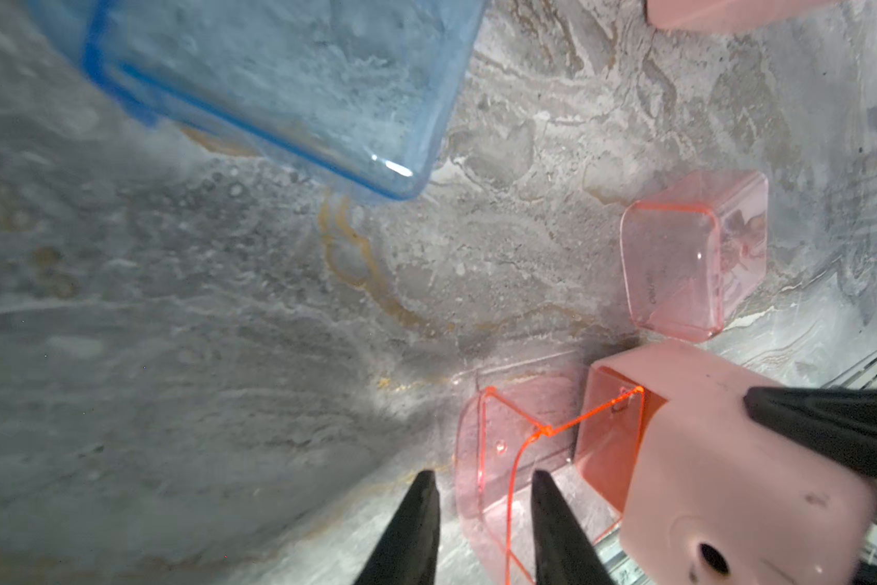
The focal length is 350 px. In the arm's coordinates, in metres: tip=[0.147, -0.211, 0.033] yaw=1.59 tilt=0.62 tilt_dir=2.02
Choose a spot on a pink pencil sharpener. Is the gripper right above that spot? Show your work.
Pink pencil sharpener: pixel (737, 486)
Where the gripper would land: (445, 444)
Gap right in the image ≈ 0.053 m
Gap up in the image ≈ 0.005 m, after correcting for the viewing angle (in raw pixels, the point is below the landing spot)
Image right, in the arm's axes = (cos(yaw), sin(yaw)) = (cos(1.59), sin(1.59)) = (-0.019, 1.000)
Image up, in the arm's axes = (-sin(yaw), cos(yaw)) = (-1.000, -0.019)
Move = gap right · image right + gap up · image up = 0.053 · (-0.019, 1.000) + 0.005 · (-1.000, -0.019) = (-0.006, 0.053) m
Goal = tip + move = (0.147, -0.211) + (-0.006, 0.053) = (0.141, -0.158) m
Length of the move = √((-0.006)² + 0.053²) = 0.053 m
Lined up (within 0.02 m)? 0.053 ≥ 0.02, so no
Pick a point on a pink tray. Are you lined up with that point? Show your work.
Pink tray: pixel (495, 459)
Where the gripper would land: (445, 444)
Gap right in the image ≈ 0.021 m
Gap up in the image ≈ -0.013 m
Image right, in the arm's axes = (cos(yaw), sin(yaw)) = (cos(1.59), sin(1.59)) = (-0.019, 1.000)
Image up, in the arm's axes = (-sin(yaw), cos(yaw)) = (-1.000, -0.019)
Move = gap right · image right + gap up · image up = 0.021 · (-0.019, 1.000) + (-0.013) · (-1.000, -0.019) = (0.013, 0.021) m
Goal = tip + move = (0.147, -0.211) + (0.013, 0.021) = (0.160, -0.190) m
Length of the move = √(0.013² + 0.021²) = 0.025 m
Lined up (within 0.02 m)? 0.025 ≥ 0.02, so no
